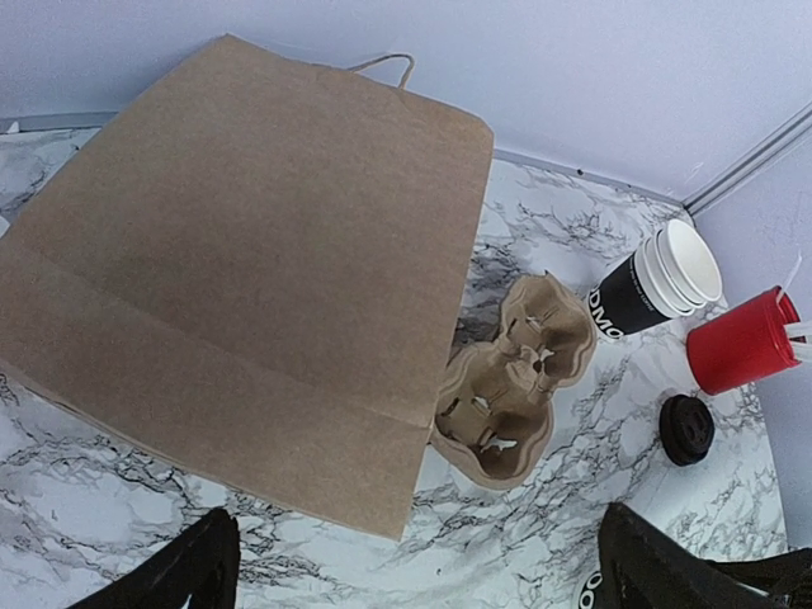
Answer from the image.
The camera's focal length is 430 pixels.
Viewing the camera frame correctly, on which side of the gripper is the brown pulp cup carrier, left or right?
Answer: Right
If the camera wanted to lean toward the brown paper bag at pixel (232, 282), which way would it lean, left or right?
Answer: Left
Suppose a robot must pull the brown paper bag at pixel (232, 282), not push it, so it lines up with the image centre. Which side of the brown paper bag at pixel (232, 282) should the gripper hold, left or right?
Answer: Right
